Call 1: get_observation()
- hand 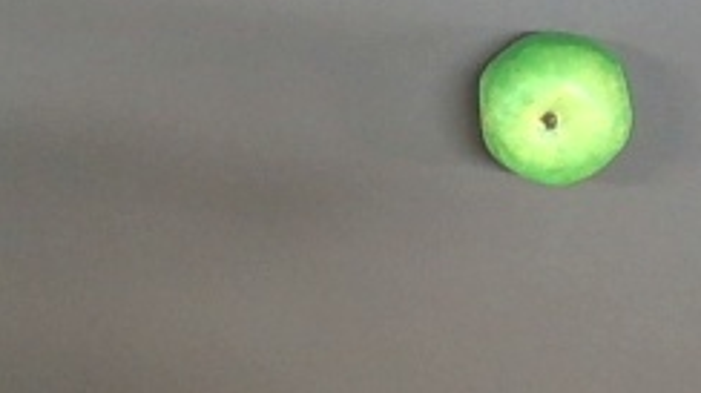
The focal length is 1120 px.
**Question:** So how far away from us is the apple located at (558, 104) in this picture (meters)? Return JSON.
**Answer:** {"estimate_m": 0.548}

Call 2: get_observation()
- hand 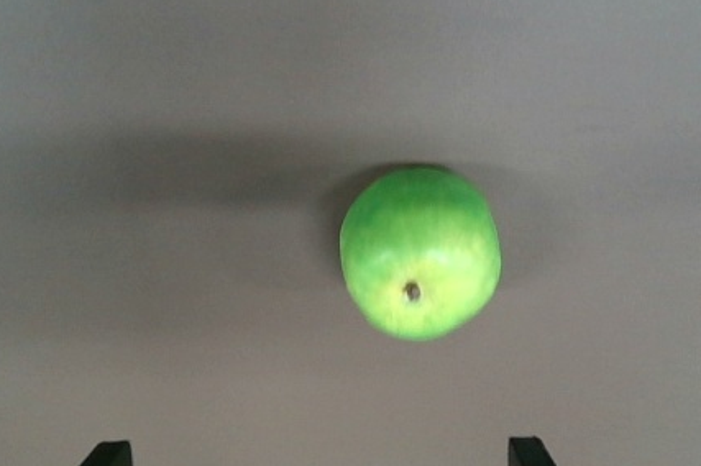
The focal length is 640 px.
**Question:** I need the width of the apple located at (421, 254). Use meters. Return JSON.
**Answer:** {"estimate_m": 0.078}

